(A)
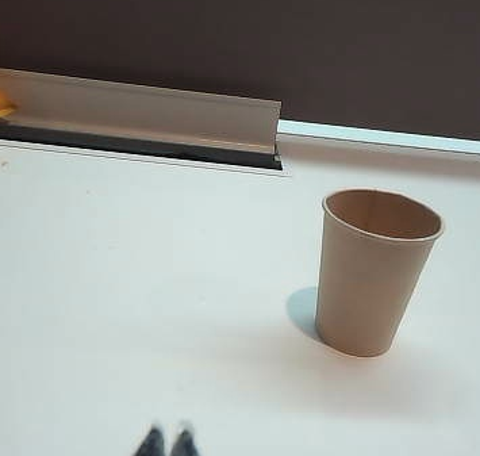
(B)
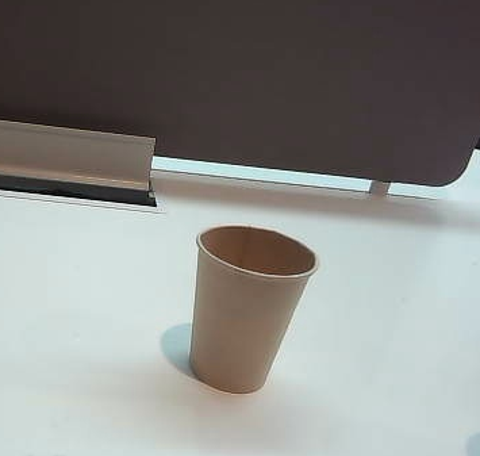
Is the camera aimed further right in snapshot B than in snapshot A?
Yes

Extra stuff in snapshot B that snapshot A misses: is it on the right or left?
Right

